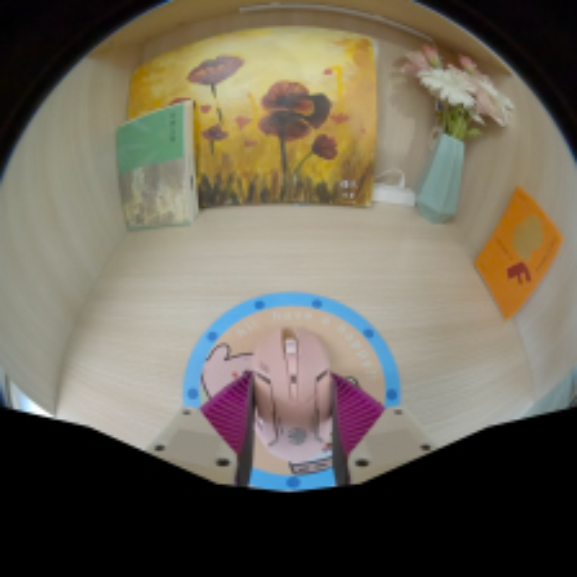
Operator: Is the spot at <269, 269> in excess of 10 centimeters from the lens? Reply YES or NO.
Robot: YES
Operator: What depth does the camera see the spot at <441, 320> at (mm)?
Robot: Looks like 243 millimeters.
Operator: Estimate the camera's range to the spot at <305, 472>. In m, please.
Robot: It's 0.141 meters away.
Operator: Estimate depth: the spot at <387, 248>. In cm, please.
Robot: Roughly 33.3 centimeters.
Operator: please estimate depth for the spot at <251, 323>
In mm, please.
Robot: About 244 millimeters.
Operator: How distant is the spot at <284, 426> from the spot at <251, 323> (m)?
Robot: The distance is about 0.132 meters.
